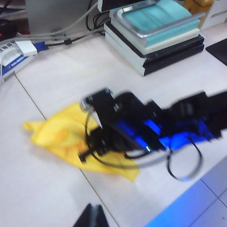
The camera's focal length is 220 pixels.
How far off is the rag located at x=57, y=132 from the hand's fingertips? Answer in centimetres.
The rag located at x=57, y=132 is 40.3cm away.
